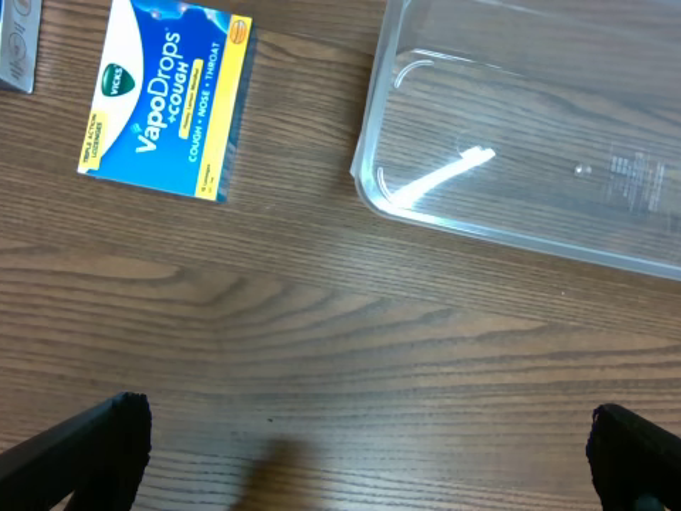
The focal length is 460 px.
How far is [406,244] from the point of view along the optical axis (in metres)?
0.31

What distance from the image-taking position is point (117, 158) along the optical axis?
0.903ft

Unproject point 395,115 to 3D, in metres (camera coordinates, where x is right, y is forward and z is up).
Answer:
(0.037, 0.309, 0.094)

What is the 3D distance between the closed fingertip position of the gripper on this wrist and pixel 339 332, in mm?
217

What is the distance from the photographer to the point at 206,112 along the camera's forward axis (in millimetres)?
277

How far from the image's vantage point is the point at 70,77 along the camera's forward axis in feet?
0.98

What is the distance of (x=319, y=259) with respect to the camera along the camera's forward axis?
309 millimetres

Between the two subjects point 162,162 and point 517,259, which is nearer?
point 162,162

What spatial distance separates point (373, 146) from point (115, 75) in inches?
6.25

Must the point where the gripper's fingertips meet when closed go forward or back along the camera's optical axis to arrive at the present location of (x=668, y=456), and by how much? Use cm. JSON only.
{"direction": "back", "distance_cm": 2.7}

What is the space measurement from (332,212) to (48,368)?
0.21m

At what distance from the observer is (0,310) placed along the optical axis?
302mm

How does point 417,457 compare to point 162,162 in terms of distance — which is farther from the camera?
point 417,457

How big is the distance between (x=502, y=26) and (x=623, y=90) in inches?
3.86

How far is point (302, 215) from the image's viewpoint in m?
0.31

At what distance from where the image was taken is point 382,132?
308 mm

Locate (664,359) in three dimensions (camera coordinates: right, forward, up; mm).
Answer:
(237, 320, -76)

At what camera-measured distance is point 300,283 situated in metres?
0.31

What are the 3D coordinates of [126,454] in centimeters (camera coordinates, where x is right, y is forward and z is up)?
(-4.0, 8.9, -3.8)

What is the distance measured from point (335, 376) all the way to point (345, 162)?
14.4 cm

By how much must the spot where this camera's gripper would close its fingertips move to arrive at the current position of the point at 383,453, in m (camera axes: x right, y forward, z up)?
(0.025, 0.219, -0.102)

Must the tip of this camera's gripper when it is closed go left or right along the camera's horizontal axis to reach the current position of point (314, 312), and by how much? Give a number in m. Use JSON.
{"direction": "left", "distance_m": 0.022}

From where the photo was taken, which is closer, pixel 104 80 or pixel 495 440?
pixel 104 80

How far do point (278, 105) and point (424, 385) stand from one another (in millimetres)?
212

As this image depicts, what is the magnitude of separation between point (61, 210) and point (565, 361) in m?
0.35
